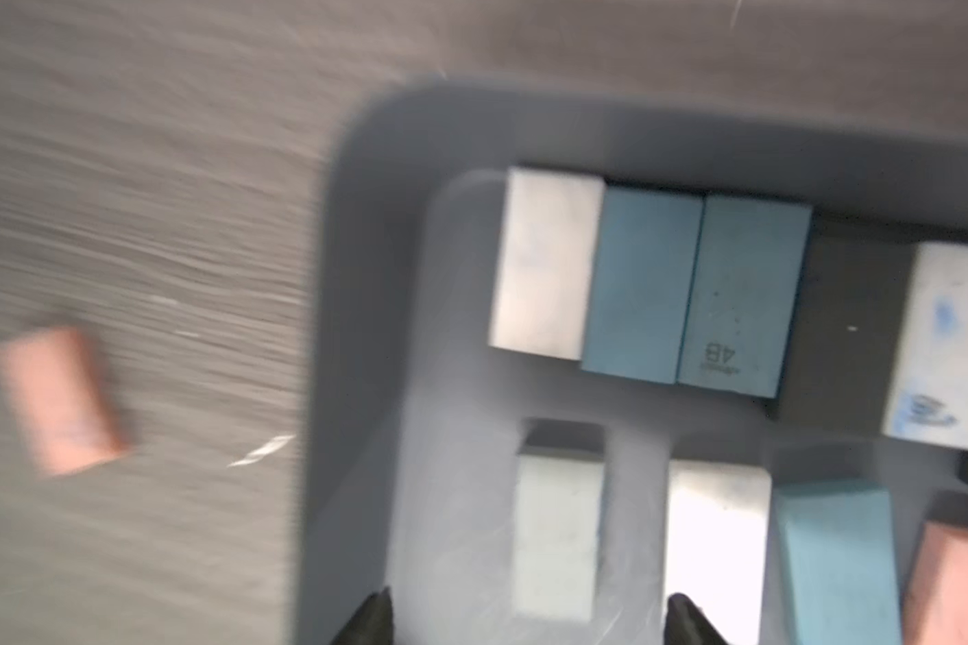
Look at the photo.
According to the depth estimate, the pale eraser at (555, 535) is 13.2 cm from the camera.
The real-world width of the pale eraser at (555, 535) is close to 2.5 cm.
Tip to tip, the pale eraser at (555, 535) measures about 4.6 cm.
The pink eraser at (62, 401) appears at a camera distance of 15.6 cm.
